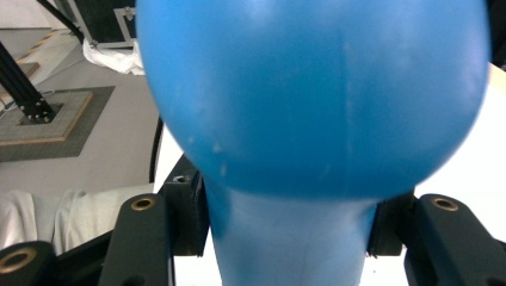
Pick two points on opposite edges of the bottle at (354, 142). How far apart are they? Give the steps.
Real size ≈ 5.3 cm
Edges: (178, 142), (461, 142)
Size in pixels = 461 - 178 = 283 px
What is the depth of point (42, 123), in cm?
137.6
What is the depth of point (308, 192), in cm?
4.9
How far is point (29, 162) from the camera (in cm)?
120.7
